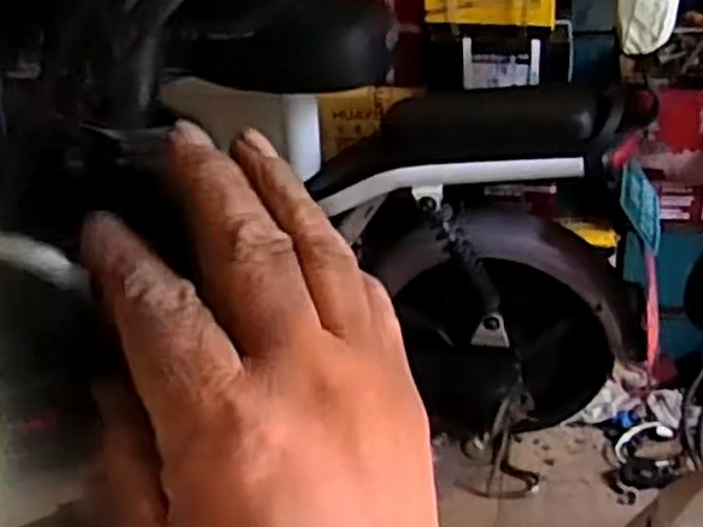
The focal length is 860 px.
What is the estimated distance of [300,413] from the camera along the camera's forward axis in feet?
0.758

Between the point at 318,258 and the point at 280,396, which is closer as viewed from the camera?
the point at 280,396

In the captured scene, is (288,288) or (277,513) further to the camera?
(288,288)

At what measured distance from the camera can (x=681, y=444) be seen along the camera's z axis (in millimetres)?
1351

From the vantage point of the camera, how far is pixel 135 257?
268mm

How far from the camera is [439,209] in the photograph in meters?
1.167

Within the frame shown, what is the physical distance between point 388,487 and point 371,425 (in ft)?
0.062

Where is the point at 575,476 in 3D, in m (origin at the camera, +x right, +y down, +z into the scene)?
(0.364, 0.348, 1.354)

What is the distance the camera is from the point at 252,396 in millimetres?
232

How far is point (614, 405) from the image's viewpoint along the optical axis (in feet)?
4.740

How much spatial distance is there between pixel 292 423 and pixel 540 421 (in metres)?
1.157

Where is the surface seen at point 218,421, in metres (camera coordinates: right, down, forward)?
(-0.032, 0.040, 0.225)

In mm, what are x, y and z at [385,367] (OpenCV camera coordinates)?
(11, 31, 260)

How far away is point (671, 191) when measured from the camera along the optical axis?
130.2 centimetres

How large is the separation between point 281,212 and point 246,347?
0.159 ft

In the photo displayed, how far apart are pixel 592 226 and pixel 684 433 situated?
1.275ft

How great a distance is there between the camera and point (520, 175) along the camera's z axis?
1124 mm

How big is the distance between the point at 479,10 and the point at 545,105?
23.5 centimetres

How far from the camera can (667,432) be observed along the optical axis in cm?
137.6

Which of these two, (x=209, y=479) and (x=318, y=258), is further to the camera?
(x=318, y=258)

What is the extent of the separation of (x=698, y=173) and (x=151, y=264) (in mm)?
1147
